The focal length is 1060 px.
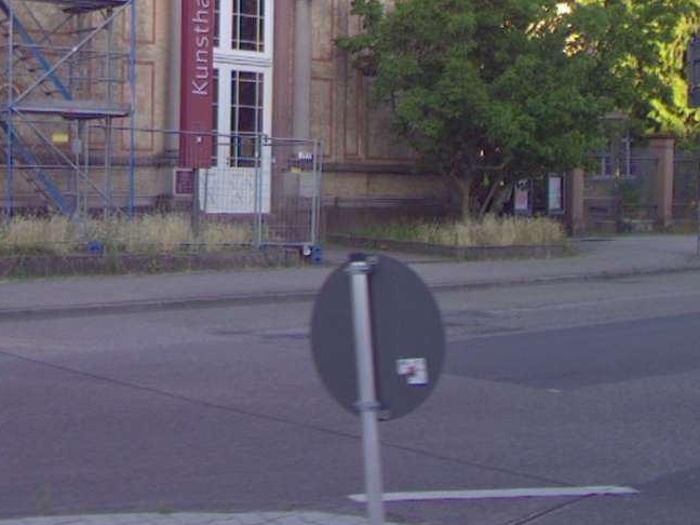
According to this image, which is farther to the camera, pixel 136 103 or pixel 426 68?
pixel 426 68

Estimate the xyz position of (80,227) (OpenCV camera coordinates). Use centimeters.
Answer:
(-421, -50, 1628)

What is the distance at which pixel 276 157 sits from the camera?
24465 mm

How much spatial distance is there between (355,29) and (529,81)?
500 cm

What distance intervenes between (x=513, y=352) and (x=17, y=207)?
1205 cm

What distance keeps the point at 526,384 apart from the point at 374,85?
16.1 meters

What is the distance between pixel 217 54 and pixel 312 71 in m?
2.69

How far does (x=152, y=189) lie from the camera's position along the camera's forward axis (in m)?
22.0

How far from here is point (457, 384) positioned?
8.42m

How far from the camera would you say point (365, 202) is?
26373 mm

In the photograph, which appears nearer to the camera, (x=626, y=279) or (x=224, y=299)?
(x=224, y=299)

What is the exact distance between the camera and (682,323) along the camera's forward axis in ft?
42.4

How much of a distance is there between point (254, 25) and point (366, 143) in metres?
4.15

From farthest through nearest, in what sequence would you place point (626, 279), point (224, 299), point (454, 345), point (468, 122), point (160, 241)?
point (468, 122) > point (626, 279) > point (160, 241) > point (224, 299) > point (454, 345)

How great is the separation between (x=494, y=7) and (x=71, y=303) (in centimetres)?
1364

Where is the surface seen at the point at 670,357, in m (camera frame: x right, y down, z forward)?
(2.71, 0.77, 10.26)

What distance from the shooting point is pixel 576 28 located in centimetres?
2379

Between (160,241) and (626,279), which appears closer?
(160,241)

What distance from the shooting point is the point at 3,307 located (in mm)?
11948

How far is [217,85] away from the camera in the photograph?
930 inches

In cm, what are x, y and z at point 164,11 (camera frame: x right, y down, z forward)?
(-384, -505, 2175)

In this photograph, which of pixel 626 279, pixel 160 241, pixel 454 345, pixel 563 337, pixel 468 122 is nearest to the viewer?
pixel 454 345

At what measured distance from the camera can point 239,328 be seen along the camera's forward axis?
11.3 m
